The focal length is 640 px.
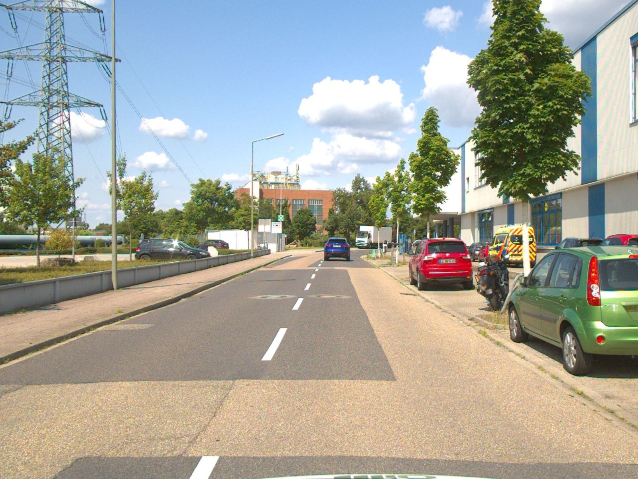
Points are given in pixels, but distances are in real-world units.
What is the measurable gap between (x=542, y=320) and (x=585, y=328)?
1374mm

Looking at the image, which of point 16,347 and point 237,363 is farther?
point 16,347

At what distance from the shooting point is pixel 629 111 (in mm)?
25790

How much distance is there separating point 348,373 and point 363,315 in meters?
6.27

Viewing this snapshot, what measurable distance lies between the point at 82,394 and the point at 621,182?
1025 inches

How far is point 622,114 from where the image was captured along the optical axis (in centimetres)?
2638

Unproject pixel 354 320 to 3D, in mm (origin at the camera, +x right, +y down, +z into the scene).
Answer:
(703, 1535, 12833)

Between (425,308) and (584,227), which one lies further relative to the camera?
(584,227)

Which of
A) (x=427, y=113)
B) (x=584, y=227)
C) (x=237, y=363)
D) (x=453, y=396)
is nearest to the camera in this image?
(x=453, y=396)

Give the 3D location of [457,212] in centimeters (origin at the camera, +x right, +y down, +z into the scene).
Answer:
(1428, -265, 6591)

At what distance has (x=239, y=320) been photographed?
42.0ft

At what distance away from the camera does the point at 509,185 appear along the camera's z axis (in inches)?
481

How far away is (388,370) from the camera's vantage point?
769 cm

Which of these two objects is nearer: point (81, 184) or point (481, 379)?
point (481, 379)

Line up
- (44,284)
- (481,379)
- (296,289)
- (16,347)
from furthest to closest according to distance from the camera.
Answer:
(296,289)
(44,284)
(16,347)
(481,379)

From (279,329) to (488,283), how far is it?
5432 mm

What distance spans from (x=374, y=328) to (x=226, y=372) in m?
4.44

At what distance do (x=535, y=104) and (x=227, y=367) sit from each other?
732 cm

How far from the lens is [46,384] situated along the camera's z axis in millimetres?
7194

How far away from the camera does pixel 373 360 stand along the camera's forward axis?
841cm

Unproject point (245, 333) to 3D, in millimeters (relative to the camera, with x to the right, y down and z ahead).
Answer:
(-1234, 1517, 10958)

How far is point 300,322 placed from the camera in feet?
40.7

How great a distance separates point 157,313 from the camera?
48.7ft
